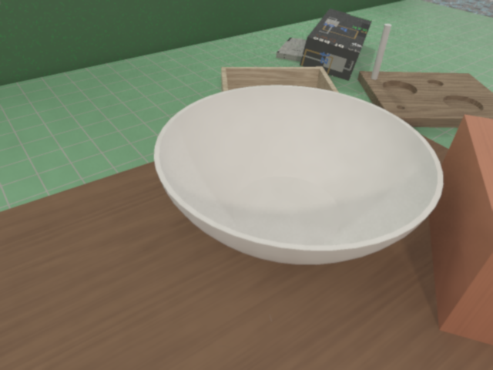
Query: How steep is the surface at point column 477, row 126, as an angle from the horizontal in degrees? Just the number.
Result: 0
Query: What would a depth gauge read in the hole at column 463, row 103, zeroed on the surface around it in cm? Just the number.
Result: 0.6
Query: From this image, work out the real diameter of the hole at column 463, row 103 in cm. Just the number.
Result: 4.4
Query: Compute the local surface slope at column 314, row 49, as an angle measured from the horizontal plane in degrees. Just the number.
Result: 90
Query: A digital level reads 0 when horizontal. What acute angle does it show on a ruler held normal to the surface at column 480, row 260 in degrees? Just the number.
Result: 0
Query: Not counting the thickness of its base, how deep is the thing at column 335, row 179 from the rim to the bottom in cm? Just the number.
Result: 6.2
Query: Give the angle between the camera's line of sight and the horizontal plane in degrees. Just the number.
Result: 39
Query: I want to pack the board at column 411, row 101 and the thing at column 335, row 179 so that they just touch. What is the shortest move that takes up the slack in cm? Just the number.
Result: 10.7
